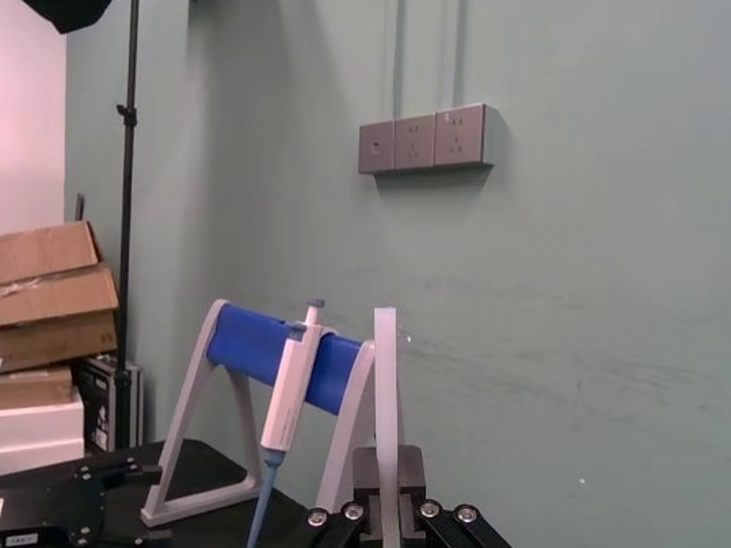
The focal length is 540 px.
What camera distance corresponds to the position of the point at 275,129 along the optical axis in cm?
118.2

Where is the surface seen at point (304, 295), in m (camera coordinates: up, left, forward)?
(-0.044, 0.128, 1.116)

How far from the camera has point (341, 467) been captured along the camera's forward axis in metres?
0.448

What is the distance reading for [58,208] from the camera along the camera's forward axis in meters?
2.362

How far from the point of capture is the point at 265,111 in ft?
3.973

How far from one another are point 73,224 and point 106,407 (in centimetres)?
60.7

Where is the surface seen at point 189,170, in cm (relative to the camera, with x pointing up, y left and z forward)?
(28.8, 48.9, 146.7)

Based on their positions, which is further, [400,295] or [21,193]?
[21,193]

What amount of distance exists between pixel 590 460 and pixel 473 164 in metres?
0.441

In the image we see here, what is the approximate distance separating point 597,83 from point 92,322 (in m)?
1.662

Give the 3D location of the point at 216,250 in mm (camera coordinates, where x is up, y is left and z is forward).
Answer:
(61, 385, 1370)

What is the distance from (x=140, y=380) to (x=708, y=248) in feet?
5.166

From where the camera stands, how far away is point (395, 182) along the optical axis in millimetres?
939

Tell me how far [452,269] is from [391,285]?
13.2cm

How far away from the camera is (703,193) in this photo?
61.3cm

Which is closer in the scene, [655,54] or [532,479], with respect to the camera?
[655,54]

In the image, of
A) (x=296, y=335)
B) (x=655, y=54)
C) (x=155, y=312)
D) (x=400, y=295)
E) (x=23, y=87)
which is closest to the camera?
(x=296, y=335)

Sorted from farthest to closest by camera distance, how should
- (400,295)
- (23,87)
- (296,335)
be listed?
(23,87)
(400,295)
(296,335)

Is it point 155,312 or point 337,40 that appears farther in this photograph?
point 155,312

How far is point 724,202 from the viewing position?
59.9cm

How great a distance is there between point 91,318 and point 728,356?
1.754m

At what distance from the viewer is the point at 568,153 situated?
2.367ft

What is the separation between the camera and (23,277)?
64.11 inches
